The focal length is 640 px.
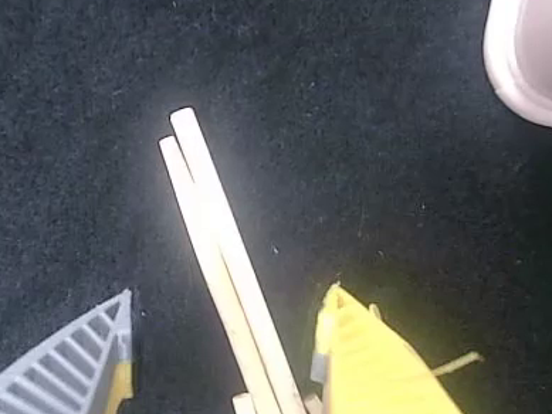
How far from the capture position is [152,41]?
0.16m

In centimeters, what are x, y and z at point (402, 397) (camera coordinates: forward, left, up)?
(10.0, -1.9, -2.9)

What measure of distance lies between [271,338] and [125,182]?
53 millimetres

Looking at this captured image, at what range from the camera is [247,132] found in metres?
0.16

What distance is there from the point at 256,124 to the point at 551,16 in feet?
0.23

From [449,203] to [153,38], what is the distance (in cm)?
8.5

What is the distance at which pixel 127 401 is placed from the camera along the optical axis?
0.510ft

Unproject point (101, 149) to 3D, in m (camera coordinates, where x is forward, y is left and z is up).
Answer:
(0.156, 0.043, 0.014)

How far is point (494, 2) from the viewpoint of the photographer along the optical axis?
169 mm

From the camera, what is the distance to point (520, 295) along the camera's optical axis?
0.17 meters

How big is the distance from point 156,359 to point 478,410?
8.2cm

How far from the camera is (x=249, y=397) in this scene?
0.523 feet

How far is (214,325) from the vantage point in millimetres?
159

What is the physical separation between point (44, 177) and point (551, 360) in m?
0.14

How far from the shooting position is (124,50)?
15.7cm

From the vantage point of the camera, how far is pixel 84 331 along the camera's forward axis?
0.12 m

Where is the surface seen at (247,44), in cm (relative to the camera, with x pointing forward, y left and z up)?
(16.2, 0.7, 4.0)

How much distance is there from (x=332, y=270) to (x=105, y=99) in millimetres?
71
